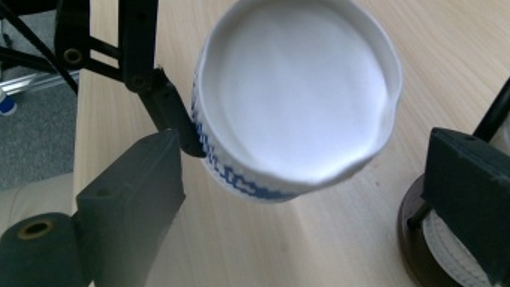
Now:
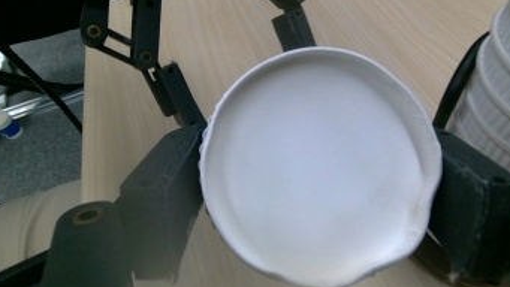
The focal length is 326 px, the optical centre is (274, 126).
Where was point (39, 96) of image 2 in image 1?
[34, 72]
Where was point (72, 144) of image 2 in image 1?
[67, 124]
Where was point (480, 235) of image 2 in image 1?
on the gripper
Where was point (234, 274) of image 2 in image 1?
out of view
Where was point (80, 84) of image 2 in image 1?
hidden
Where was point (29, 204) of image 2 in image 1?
[18, 196]
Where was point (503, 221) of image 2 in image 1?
on the gripper
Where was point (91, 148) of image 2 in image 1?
[85, 146]
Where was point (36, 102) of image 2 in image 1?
[31, 78]
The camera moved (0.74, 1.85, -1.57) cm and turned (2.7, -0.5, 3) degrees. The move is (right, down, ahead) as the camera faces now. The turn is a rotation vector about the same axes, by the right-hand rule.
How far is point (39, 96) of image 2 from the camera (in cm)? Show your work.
Match in image 1: (34, 72)
Lens distortion: small
Without the rotation = (34, 72) rotated by (-2.7, 0.5, -3) degrees = (38, 100)
Shift in y = 100 - 96 = 4 px, too small to triangulate
Depth by eye ≈ 129.4 cm
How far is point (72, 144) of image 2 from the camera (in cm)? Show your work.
Match in image 1: (67, 124)
Lens distortion: small
Without the rotation = (67, 124) rotated by (-2.7, 0.5, -3) degrees = (71, 150)
Shift in y = 150 - 144 = 6 px, too small to triangulate
Depth by eye ≈ 113.5 cm
